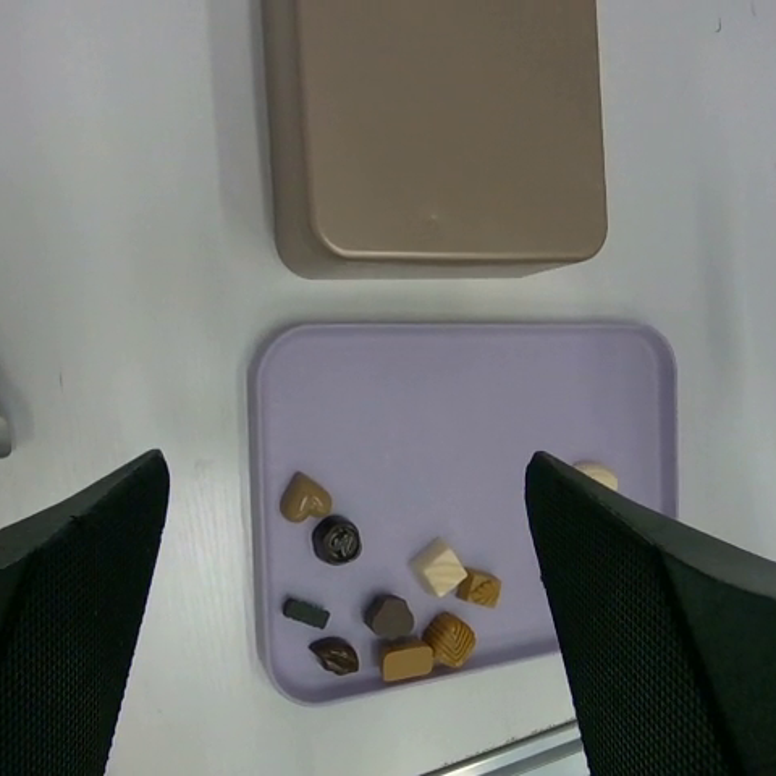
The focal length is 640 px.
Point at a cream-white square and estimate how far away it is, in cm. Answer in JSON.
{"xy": [438, 566], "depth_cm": 38.5}
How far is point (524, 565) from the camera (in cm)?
42.3
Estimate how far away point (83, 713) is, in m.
0.10
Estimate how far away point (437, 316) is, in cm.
40.1
